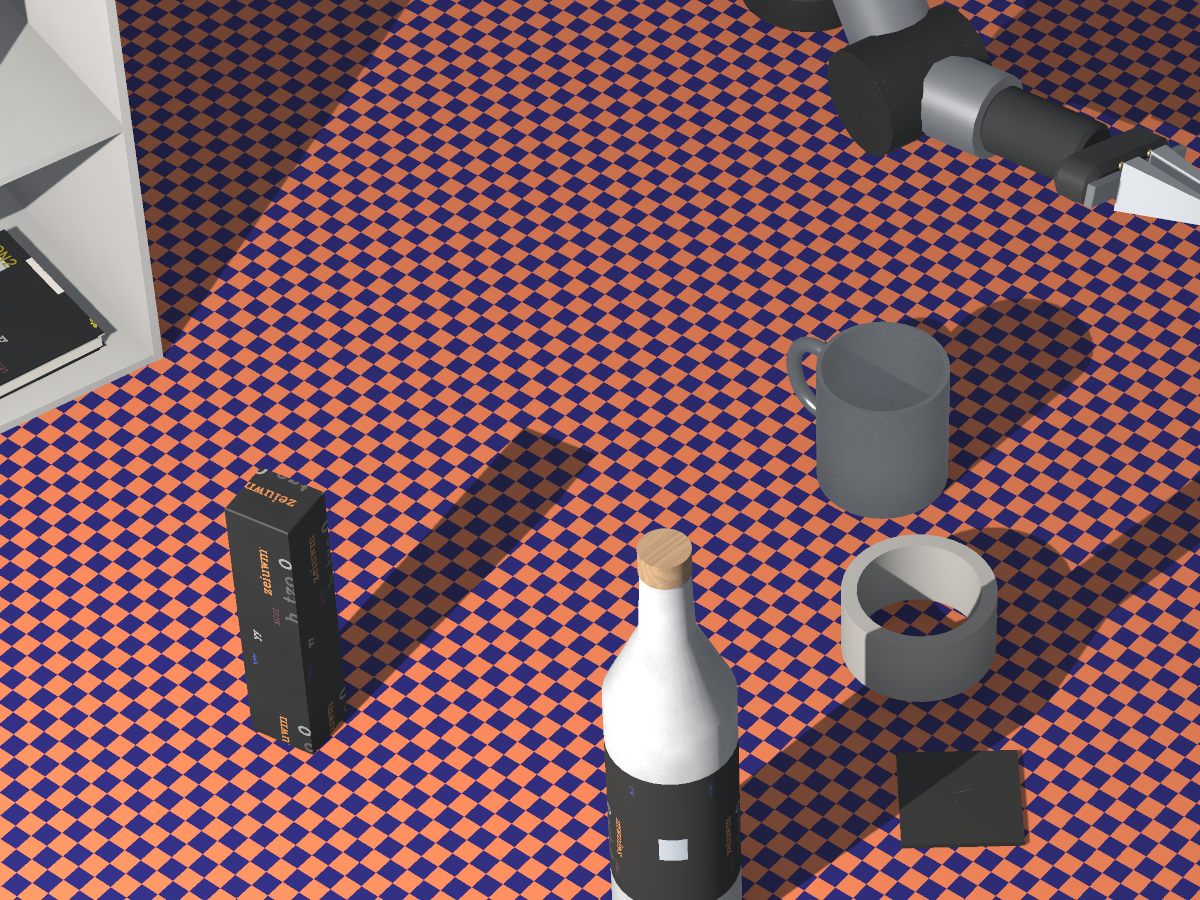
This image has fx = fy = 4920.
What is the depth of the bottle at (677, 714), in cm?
275.4
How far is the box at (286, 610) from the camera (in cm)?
286.2
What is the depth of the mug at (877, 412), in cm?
310.3
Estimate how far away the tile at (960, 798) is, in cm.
292.8
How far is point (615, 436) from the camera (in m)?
3.160
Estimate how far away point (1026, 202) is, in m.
3.305
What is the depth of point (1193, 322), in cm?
321.6
